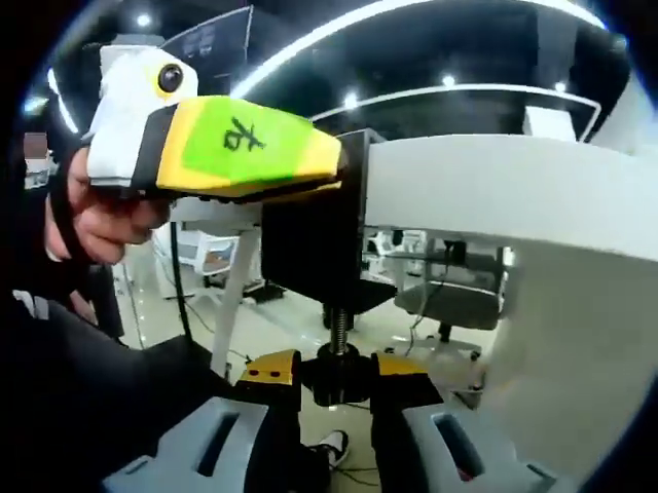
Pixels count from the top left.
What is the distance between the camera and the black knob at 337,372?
About 0.084 metres.
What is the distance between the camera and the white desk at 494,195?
About 0.037 metres.
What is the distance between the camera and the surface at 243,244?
About 0.610 metres.
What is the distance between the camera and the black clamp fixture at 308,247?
About 0.069 metres.
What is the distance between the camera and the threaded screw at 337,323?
About 0.090 metres.
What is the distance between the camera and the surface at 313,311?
About 1.598 metres.
